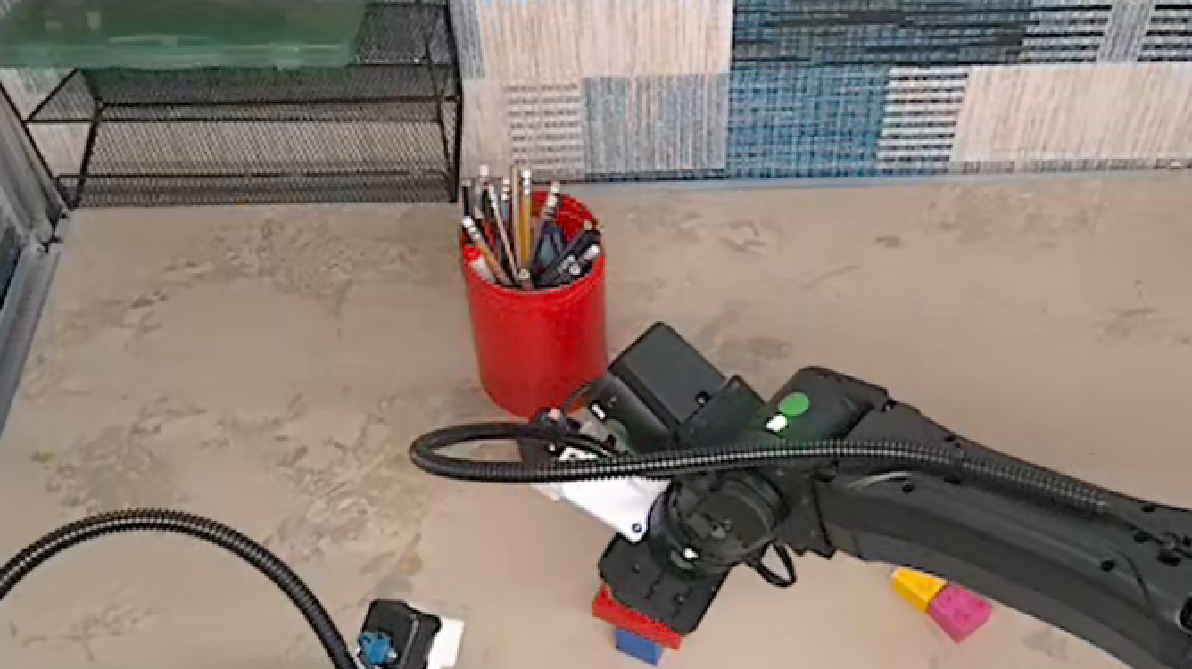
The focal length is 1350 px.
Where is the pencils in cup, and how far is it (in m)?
(518, 232), 1.023 m
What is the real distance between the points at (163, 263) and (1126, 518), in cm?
89.4
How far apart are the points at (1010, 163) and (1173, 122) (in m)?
0.15
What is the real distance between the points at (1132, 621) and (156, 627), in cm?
70.1
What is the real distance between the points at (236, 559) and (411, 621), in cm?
9.3
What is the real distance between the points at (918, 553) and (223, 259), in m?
0.79
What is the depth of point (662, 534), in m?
0.76
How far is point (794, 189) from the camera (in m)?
1.26
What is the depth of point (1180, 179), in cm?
126.3
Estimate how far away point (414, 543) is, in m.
1.01
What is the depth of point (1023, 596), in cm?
56.5
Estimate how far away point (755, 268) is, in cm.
118.5
